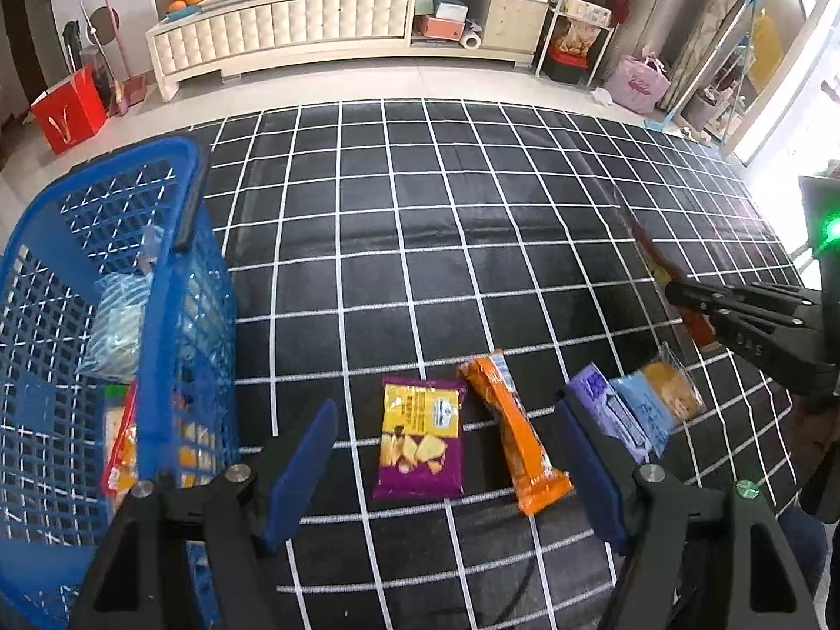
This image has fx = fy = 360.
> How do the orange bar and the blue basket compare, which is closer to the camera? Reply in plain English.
The blue basket is closer.
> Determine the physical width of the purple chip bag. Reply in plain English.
It's about 2.0 inches across.
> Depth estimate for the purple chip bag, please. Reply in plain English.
The purple chip bag sits about 8.1 inches away.
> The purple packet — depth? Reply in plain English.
It's about 8.6 inches away.
